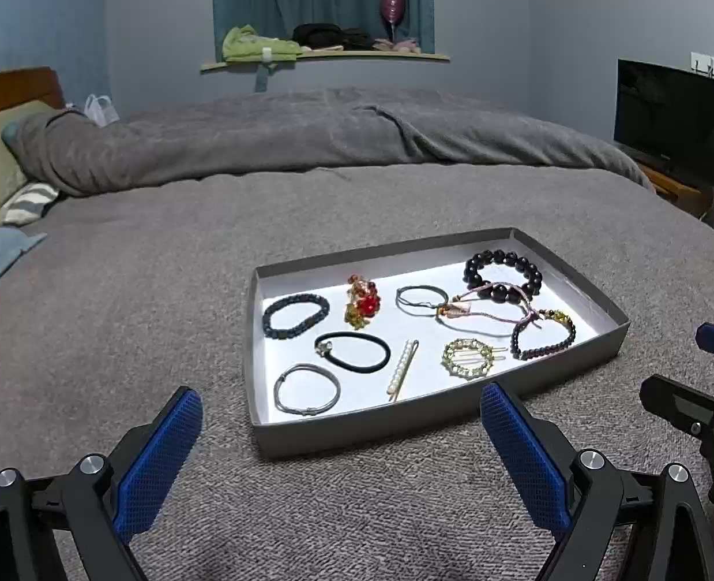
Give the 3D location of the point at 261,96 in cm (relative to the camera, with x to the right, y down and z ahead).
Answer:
(-35.4, -73.4, 116.6)

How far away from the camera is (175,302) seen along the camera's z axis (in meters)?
0.333

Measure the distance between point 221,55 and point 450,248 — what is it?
215.7 centimetres

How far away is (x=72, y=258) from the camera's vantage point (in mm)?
432

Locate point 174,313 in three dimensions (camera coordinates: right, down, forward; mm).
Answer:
(-179, 23, 317)

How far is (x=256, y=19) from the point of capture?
198.9 centimetres

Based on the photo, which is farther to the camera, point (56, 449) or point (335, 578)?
point (56, 449)

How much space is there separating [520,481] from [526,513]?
0.107m

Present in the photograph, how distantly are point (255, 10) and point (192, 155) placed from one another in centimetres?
217.2

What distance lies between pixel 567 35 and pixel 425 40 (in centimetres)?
95.3

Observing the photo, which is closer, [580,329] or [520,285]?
[580,329]

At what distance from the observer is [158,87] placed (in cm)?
173.7

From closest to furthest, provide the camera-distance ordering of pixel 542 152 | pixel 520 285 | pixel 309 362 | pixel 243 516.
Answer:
1. pixel 243 516
2. pixel 309 362
3. pixel 520 285
4. pixel 542 152

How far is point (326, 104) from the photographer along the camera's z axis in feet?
3.324

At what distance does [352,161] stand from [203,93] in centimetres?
174.5

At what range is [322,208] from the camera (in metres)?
0.537

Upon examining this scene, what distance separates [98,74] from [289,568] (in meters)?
2.467

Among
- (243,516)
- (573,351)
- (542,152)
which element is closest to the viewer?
(243,516)

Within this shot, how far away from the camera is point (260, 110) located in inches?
39.32

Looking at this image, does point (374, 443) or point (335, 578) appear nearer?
point (335, 578)

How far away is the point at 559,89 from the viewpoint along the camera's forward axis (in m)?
1.735

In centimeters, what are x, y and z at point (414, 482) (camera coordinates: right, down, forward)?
(3.3, 10.5, 17.4)

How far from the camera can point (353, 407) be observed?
0.228m
